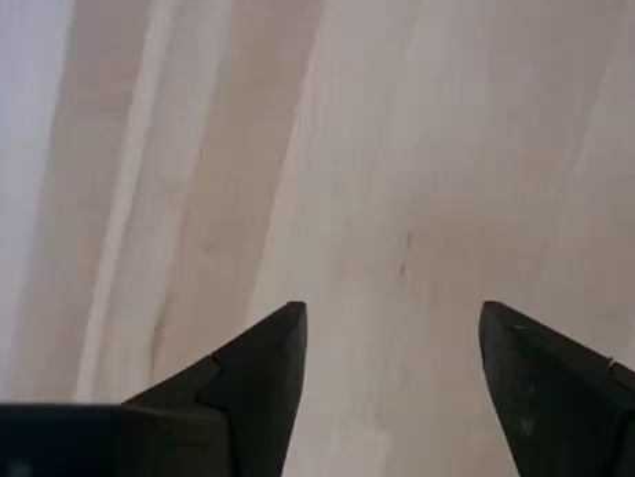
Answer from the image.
* **the spot at pixel (x=445, y=225) depth estimate (inches):** 8.7
* **the spot at pixel (x=150, y=113) z-depth (inches):** 10.0
* **the spot at pixel (x=189, y=264) to the spot at pixel (x=445, y=225) dist (inches):** 5.6
* **depth separation the spot at pixel (x=632, y=181) to the spot at pixel (x=189, y=264) (inches):** 2.1
* **the spot at pixel (x=98, y=299) distance from lens (inches):** 10.5
* **the spot at pixel (x=338, y=305) depth from viewpoint (inches):** 9.3
* **3D dist the spot at pixel (x=586, y=153) to the spot at pixel (x=98, y=299) (inches):** 10.8
* **camera-to-spot at pixel (x=586, y=153) distance (inches):** 8.1
